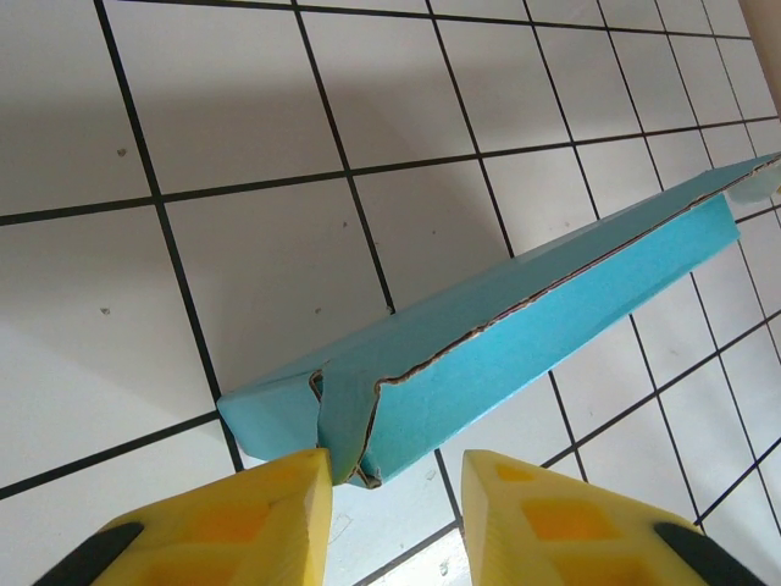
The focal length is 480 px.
How long is a straight line from the fingertips to the teal box at [378, 397]? Measure in cm.
1.5
